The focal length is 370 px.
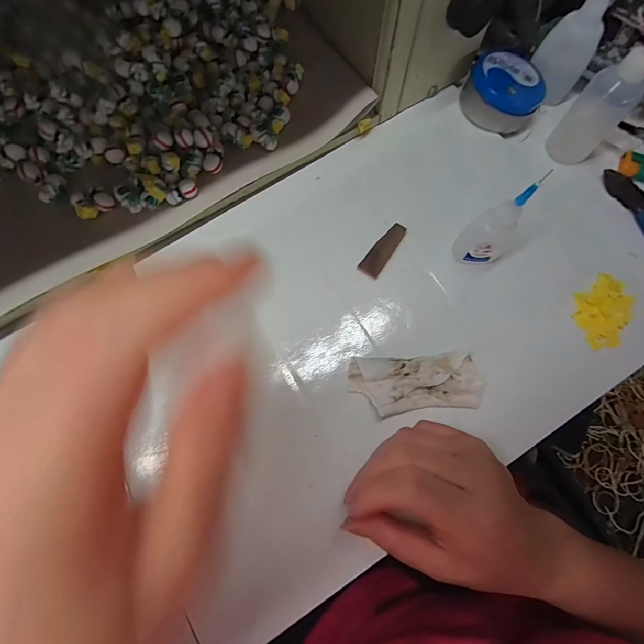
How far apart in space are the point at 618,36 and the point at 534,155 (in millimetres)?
174

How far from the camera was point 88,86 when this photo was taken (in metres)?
0.289

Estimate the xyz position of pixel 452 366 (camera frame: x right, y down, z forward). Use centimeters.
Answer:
(9.1, 3.1, 25.9)

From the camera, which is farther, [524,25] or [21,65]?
[524,25]

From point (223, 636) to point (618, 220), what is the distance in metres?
0.425

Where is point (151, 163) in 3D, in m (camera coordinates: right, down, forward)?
(-0.130, -0.121, 0.281)

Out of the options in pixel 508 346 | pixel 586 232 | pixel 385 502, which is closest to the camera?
pixel 385 502

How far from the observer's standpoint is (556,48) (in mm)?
307

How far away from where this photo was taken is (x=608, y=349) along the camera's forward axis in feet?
0.883

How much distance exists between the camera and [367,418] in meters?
0.266

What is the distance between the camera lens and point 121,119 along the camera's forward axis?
0.949 feet

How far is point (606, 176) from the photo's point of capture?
31.3cm

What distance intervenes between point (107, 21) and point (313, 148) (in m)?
0.190

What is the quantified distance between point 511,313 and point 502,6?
0.952ft

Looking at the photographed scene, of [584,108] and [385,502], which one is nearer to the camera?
[385,502]

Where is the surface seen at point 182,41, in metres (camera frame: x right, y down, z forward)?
(-0.116, -0.233, 0.306)

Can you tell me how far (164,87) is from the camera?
29.7cm

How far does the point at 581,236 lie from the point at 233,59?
327mm

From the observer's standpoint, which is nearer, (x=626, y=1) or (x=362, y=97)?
(x=362, y=97)

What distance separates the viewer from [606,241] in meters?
0.305

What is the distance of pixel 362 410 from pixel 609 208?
0.886ft

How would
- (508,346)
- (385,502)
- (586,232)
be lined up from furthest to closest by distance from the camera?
(586,232)
(508,346)
(385,502)

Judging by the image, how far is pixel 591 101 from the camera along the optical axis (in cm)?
28.3
